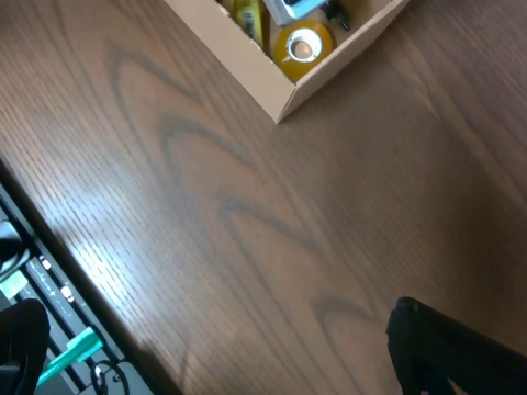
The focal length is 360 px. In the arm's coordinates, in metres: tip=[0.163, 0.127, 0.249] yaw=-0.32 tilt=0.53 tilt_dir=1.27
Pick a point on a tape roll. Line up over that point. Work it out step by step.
Tape roll: at (305, 44)
Where the gripper would land: (217, 258)
Gap right in the image ≈ 0.088 m
Gap up in the image ≈ 0.212 m
Image right, in the arm's axes = (cos(yaw), sin(yaw)) = (cos(-0.32), sin(-0.32)) = (0.949, -0.315)
Image up, in the arm's axes = (-sin(yaw), cos(yaw)) = (0.315, 0.949)
Move = gap right · image right + gap up · image up = 0.088 · (0.949, -0.315) + 0.212 · (0.315, 0.949) = (0.150, 0.173) m
New position = tip + move = (0.163, 0.127) + (0.150, 0.173) = (0.313, 0.300) m
Distance to move = √(0.150² + 0.173²) = 0.229 m
Already lined up (within 0.02 m)? 0.229 ≥ 0.02, so no
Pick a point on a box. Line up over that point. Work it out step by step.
Box: at (276, 92)
Where the gripper would land: (217, 258)
Gap right in the image ≈ 0.049 m
Gap up in the image ≈ 0.142 m
Image right, in the arm's axes = (cos(yaw), sin(yaw)) = (cos(-0.32), sin(-0.32)) = (0.949, -0.315)
Image up, in the arm's axes = (-sin(yaw), cos(yaw)) = (0.315, 0.949)
Move = gap right · image right + gap up · image up = 0.049 · (0.949, -0.315) + 0.142 · (0.315, 0.949) = (0.091, 0.119) m
New position = tip + move = (0.163, 0.127) + (0.091, 0.119) = (0.254, 0.246) m
Distance to move = √(0.091² + 0.119²) = 0.150 m
Already lined up (within 0.02 m)? 0.150 ≥ 0.02, so no
